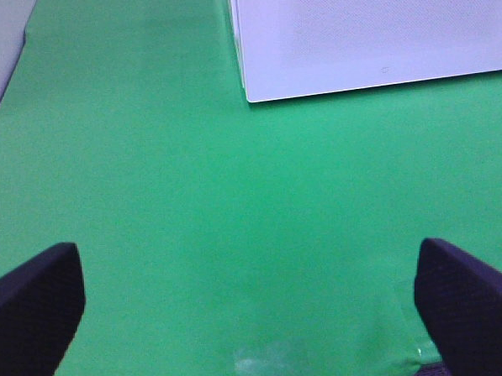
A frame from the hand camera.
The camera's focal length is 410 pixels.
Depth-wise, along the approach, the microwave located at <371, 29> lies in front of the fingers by 41.1 centimeters.
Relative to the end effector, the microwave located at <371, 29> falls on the right.
